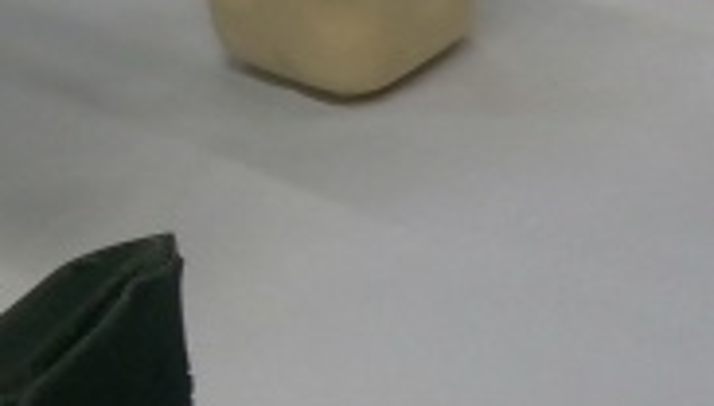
Find which of point (165, 318) and point (555, 68) lies farther from the camera.
Point (555, 68)

How far does point (29, 146) sit from point (25, 76)?
Approx. 5.7 cm

Estimate the real-world distance between point (384, 255) and point (165, 318).
Approx. 15.2 cm

